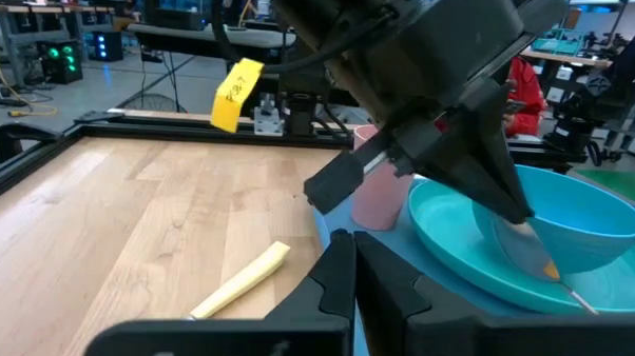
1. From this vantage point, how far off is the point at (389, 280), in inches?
2.8 inches.
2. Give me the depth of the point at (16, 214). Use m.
0.353 meters.
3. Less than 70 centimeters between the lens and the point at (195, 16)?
No.
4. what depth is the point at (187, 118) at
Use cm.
67.0 centimeters.
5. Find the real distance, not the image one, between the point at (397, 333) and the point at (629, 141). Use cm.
427.9 centimeters.
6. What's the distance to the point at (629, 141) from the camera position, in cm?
317.4 centimeters.
